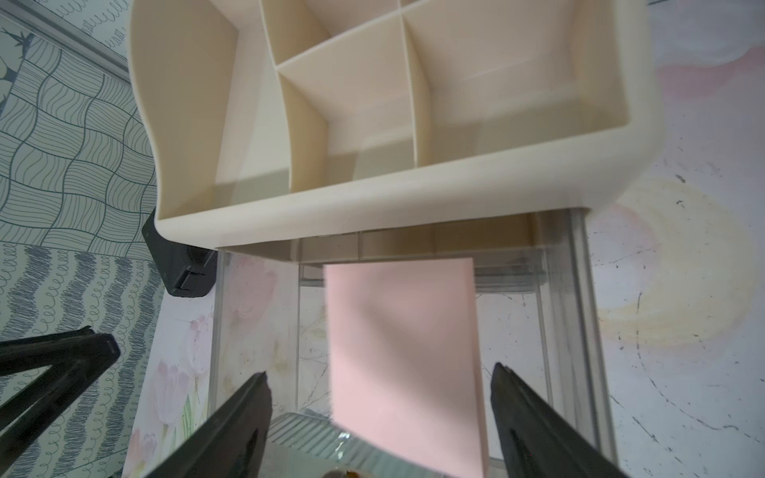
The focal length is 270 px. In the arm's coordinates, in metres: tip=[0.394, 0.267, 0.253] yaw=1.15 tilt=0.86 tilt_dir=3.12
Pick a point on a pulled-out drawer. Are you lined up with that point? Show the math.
Pulled-out drawer: at (580, 315)
Going straight down, the gripper lands at: (465, 345)
Error right in the picture ≈ 0.065 m
Error up in the picture ≈ 0.022 m
Picture right, in the arm's axes = (cos(yaw), sin(yaw)) = (cos(1.15), sin(1.15)) = (0.408, 0.913)
Picture up, in the arm's axes = (-sin(yaw), cos(yaw)) = (-0.913, 0.408)
Move = error right × picture right + error up × picture up = 0.065 × (0.408, 0.913) + 0.022 × (-0.913, 0.408) = (0.006, 0.068) m
Target = tip + move = (0.394, 0.267) + (0.006, 0.068) = (0.400, 0.335) m
Distance to move = √(0.006² + 0.068²) = 0.068 m
Lined up (within 0.02 m)? 0.068 ≥ 0.02, so no
